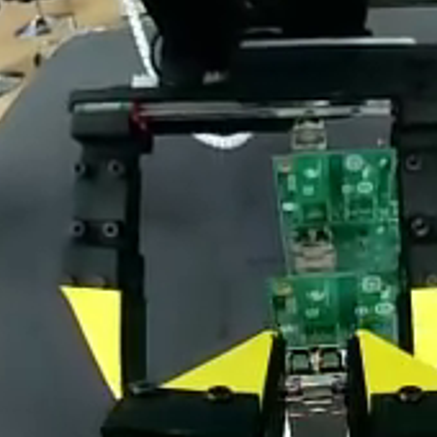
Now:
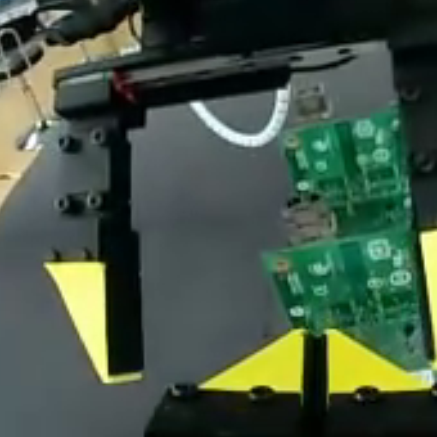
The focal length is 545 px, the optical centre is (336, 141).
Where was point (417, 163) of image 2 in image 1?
[413, 224]
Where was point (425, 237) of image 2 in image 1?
[416, 292]
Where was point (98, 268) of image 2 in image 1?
[115, 295]
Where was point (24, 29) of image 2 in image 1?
out of view
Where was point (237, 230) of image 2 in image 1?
[200, 226]
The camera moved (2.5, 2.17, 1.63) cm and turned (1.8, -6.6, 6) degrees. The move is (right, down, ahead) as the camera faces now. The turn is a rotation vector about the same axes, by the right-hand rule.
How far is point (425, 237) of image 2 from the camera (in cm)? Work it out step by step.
In image 1: (416, 292)
Lens distortion: too large to triangulate
Estimated depth ≈ 13.1 cm
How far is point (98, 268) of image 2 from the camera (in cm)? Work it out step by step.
In image 1: (115, 295)
Lens distortion: too large to triangulate
Estimated depth ≈ 14.2 cm
